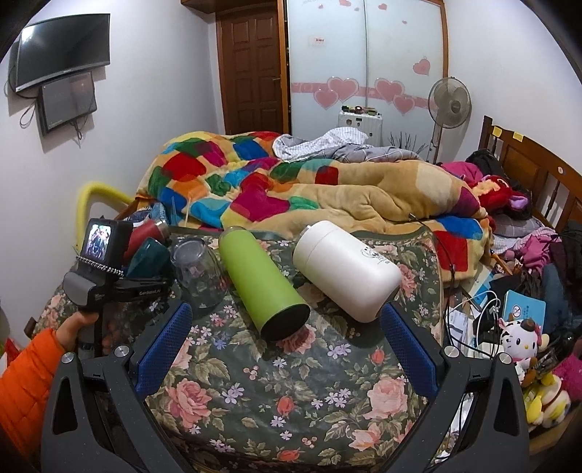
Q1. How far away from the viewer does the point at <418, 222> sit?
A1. 54.1 cm

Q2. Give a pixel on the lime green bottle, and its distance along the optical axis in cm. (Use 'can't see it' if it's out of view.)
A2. <260, 284>, 25.3 cm

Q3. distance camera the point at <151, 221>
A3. 37.9 cm

